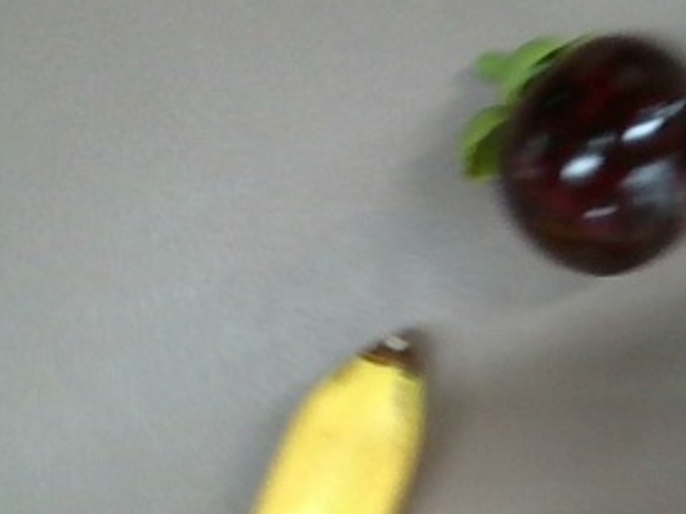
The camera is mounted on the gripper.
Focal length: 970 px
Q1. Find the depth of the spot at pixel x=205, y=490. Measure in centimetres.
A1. ~30.1 cm.

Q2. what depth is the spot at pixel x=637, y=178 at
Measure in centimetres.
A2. ~23.1 cm.

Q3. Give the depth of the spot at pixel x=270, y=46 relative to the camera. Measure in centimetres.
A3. ~29.2 cm.

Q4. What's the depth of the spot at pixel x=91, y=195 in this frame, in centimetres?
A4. ~30.4 cm.

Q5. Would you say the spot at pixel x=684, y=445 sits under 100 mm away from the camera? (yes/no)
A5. No.

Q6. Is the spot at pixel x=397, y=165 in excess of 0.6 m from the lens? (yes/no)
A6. No.

